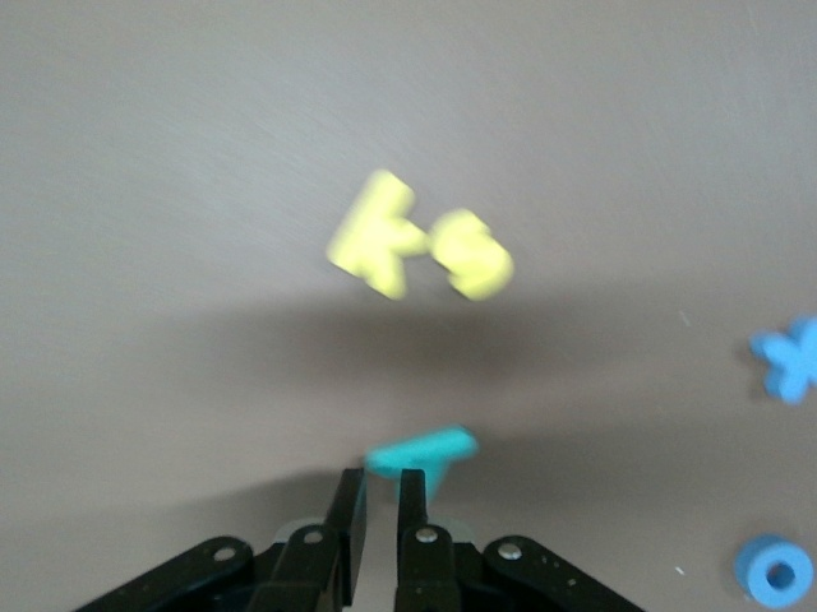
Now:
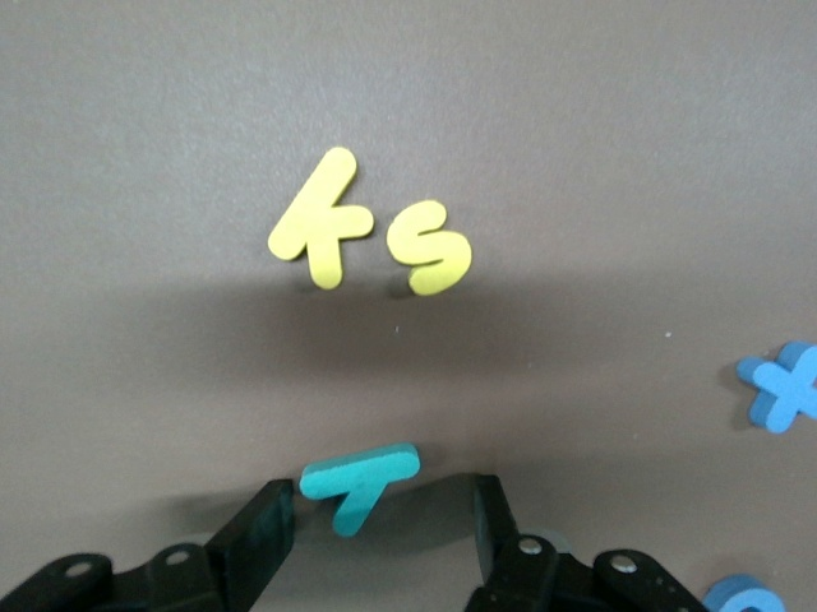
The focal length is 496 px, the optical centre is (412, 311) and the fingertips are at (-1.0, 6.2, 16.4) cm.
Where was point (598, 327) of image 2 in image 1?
[623, 319]
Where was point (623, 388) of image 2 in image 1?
[648, 370]
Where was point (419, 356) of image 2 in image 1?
[471, 353]
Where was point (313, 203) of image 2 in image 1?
[371, 225]
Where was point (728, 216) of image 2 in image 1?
[732, 212]
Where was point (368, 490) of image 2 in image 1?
[434, 467]
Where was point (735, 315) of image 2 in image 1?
[745, 300]
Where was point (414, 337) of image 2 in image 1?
[465, 337]
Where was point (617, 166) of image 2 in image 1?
[628, 173]
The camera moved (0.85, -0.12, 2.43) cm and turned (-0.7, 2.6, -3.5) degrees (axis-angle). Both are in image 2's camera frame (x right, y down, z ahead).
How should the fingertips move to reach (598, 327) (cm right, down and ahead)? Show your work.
Match in image 1: (623, 319)
Lens distortion: small
Without the rotation = (623, 319) rotated by (0.7, -2.6, 3.5) degrees = (596, 325)
Parallax in x = 596 - 598 = -2 px, too small to triangulate
Depth ≈ 15.2 cm
Right of the camera = (x - centre x) · depth / focal length = (598 - 412) · 15.2 / 496 = 5.7 cm
Down from the camera = (y - centre y) · depth / focal length = (327 - 311) · 15.2 / 496 = 0.5 cm
Offset = (right, down, depth) - fingertips = (5.7, 0.5, 15.2) - (-1.0, 6.2, 16.4) = (6.7, -5.7, -1.2) cm
Between the fingers? no
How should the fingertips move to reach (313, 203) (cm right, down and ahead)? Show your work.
Match in image 1: (371, 225)
Lens distortion: small
Without the rotation = (371, 225) rotated by (0.7, -2.6, 3.5) degrees = (354, 215)
Parallax in x = 354 - 313 = 41 px
Pixels from centre = 354 - 412 = -58 px
Depth = (focal length · move right - pixels from centre · move ahead) / parallax = (496 · 0.85 - (-58) · 2.43) / 41 = (421.6 - (-140.94)) / 41 = 562.54 / 41 = 13.7 cm
Right of the camera = (x - centre x) · depth / focal length = (313 - 412) · 13.7 / 496 = -2.7 cm
Down from the camera = (y - centre y) · depth / focal length = (203 - 311) · 13.7 / 496 = -3.0 cm
Offset = (right, down, depth) - fingertips = (-2.7, -3.0, 13.7) - (-1.0, 6.2, 16.4) = (-1.7, -9.2, -2.7) cm
Between the fingers? no
